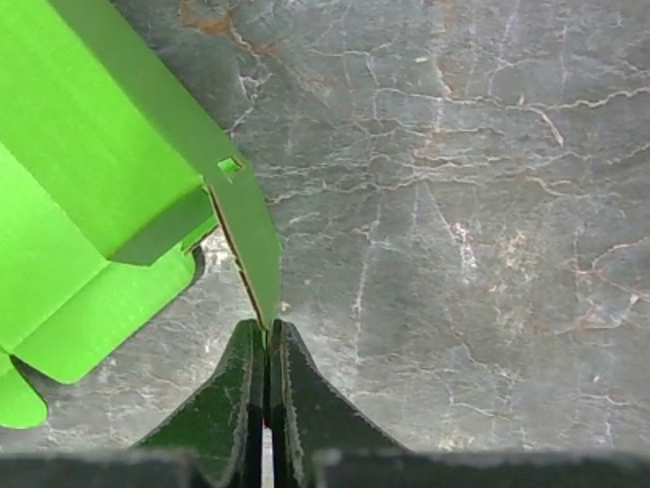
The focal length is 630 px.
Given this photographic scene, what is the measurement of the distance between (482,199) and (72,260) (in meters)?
0.123

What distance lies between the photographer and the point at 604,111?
17.5 centimetres

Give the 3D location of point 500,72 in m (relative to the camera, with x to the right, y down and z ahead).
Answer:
(0.048, -0.047, 0.177)

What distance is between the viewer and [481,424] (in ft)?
0.635

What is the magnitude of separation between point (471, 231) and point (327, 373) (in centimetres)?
6.2

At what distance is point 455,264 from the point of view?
187 mm

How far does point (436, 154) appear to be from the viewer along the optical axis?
18.3cm

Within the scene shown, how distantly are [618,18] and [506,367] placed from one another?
0.329 ft

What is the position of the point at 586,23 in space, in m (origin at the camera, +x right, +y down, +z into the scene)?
(0.069, -0.058, 0.172)

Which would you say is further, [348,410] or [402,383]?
[402,383]

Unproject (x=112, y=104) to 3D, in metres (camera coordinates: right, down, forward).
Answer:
(-0.038, -0.025, 0.109)

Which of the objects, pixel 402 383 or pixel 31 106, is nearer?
pixel 31 106

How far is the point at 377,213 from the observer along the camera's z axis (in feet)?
0.616

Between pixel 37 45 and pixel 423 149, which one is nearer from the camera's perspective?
pixel 37 45

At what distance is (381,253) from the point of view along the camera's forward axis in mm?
189

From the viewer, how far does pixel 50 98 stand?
0.107m

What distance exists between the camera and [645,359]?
0.184 metres

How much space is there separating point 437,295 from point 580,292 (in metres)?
0.040

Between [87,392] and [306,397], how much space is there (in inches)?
5.52

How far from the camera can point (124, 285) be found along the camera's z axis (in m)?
0.192

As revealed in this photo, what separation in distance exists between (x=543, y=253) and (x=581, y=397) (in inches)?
1.76
